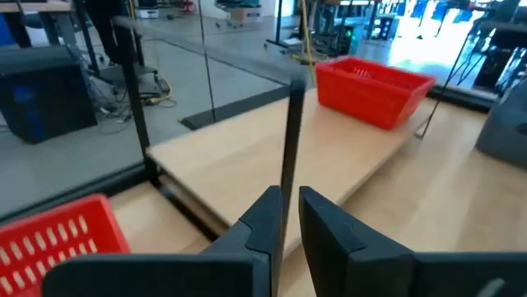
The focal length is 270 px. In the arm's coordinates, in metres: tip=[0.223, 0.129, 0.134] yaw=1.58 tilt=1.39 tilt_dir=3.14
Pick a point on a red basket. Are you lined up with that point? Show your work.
Red basket: pixel (370, 86)
Where the gripper would land if lowered vertically: below the image
Gap right in the image ≈ 0.137 m
Gap up in the image ≈ 0.279 m
Image right, in the arm's axes = (cos(yaw), sin(yaw)) = (cos(1.58), sin(1.58)) = (-0.009, 1.000)
Image up, in the arm's axes = (-sin(yaw), cos(yaw)) = (-1.000, -0.009)
Move = gap right × image right + gap up × image up = 0.137 × (-0.009, 1.000) + 0.279 × (-1.000, -0.009) = (-0.280, 0.134) m
Goal = tip + move = (0.223, 0.129) + (-0.280, 0.134) = (-0.057, 0.263) m
Length of the move = √((-0.280)² + 0.134²) = 0.310 m
Lined up (within 0.02 m)? 0.310 ≥ 0.02, so no
